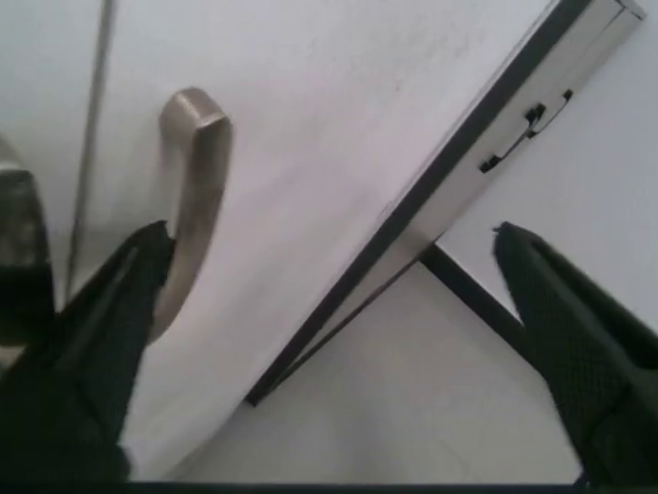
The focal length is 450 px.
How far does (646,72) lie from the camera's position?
1085 millimetres

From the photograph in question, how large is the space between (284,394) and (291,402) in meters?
0.02

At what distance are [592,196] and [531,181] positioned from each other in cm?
15.8

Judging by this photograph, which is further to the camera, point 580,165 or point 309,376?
point 580,165

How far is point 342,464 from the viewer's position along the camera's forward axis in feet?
2.87

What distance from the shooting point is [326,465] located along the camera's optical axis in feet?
2.79

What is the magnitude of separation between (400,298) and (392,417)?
0.36 m

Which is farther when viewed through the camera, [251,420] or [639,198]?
[639,198]

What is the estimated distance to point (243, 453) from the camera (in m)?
0.78

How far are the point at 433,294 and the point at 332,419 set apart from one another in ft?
1.97

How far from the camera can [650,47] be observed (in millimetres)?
1067

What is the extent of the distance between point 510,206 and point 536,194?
7.9 cm

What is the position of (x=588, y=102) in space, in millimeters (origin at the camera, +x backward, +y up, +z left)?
(-1166, 368, -658)

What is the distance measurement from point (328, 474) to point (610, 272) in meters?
0.95

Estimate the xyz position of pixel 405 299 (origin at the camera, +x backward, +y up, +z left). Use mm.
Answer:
(-1291, -151, -214)

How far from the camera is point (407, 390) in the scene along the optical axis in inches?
42.63

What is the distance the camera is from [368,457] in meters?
0.92

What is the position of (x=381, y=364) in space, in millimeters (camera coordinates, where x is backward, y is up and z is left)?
(-1098, -287, -126)

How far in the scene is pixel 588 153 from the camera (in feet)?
3.95

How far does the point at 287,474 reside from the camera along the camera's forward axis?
0.80 m
